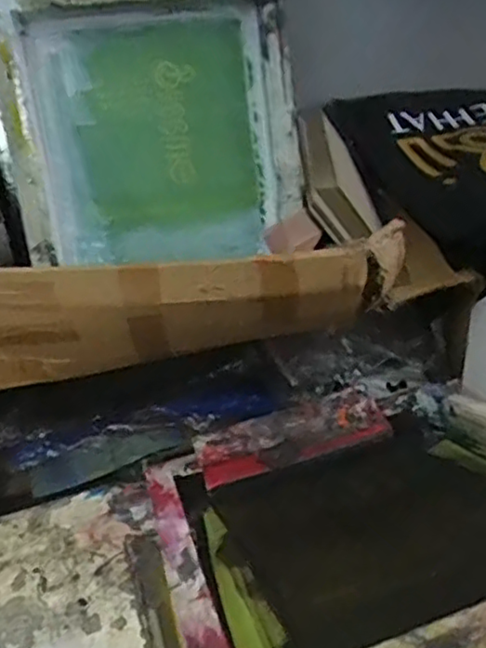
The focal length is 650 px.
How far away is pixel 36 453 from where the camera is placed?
1095mm

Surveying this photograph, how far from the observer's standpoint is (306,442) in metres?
0.806

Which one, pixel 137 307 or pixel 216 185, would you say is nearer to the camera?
pixel 137 307

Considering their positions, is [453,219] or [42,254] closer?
[42,254]

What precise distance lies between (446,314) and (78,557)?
0.669 m

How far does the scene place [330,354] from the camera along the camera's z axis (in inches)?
43.93

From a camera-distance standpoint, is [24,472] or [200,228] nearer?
[200,228]

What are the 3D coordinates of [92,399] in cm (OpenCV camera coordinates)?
(-25.6, 12.8, 110.7)

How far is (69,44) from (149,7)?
110 millimetres

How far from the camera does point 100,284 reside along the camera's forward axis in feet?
2.460

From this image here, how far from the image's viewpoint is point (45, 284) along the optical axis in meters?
0.738

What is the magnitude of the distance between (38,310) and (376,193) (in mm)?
729

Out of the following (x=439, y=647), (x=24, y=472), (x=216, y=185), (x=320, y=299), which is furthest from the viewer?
(x=24, y=472)

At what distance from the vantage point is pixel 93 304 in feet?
2.515

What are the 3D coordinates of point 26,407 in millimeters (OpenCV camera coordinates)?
(-360, 139, 1082)

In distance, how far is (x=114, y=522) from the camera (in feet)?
2.676

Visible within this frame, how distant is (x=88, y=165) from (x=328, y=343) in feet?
1.608

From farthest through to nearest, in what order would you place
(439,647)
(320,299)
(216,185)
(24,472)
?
(24,472)
(216,185)
(320,299)
(439,647)

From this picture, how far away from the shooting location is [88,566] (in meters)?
0.769

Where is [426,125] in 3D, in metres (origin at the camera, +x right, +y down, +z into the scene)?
(0.341, -0.370, 1.210)

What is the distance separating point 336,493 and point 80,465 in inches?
22.68

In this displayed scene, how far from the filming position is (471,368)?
2.666 feet

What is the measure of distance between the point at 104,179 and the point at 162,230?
0.101 m
